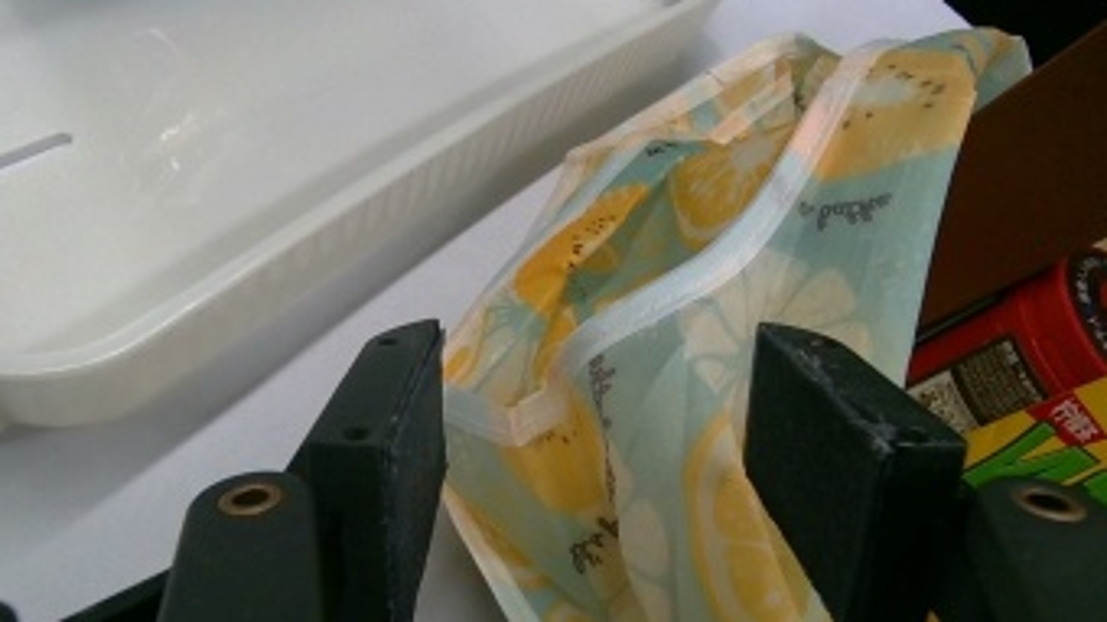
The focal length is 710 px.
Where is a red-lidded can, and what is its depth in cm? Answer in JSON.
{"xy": [1085, 320], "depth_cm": 20.3}
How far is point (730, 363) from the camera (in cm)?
12.8
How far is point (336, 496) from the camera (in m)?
0.073
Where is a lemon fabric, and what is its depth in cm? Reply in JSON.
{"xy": [740, 213], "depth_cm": 13.3}
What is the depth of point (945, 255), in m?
0.223
